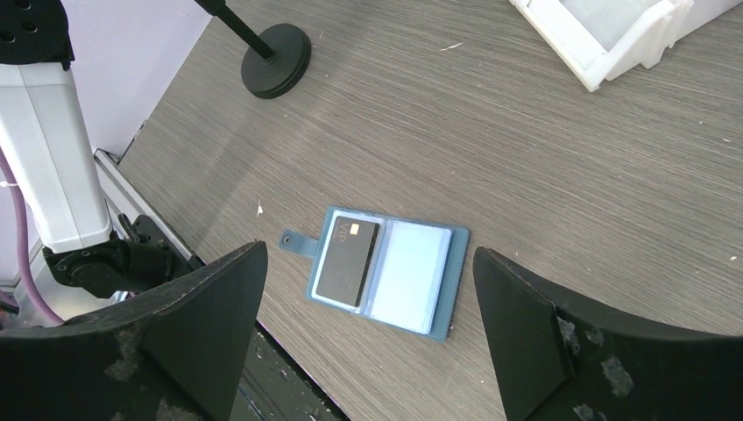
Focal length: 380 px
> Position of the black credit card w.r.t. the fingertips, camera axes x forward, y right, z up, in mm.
237, -24, -35
